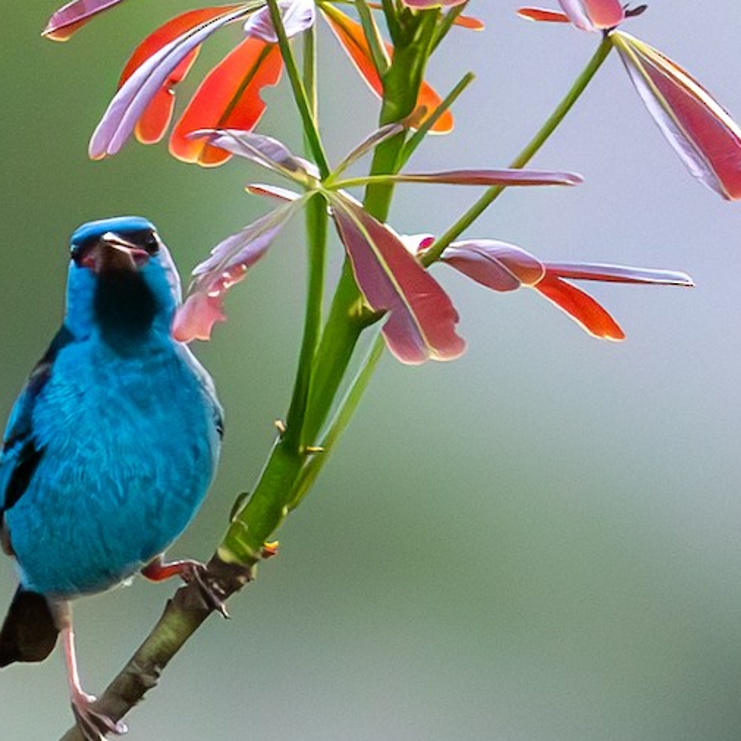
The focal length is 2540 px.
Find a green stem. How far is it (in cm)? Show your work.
Position in the image: (521, 154)
Edge pixels: (429, 263), (614, 41)
Span in the image = √((614 - 429)² + (263 - 41)²) = 289 px
Actual span ≈ 6.0 cm
Distance = focal length × actual span / span in the image = 2540 × 6.0 / 289 = 52.7 cm
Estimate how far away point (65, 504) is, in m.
0.720
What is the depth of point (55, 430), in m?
0.732
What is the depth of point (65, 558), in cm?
72.1
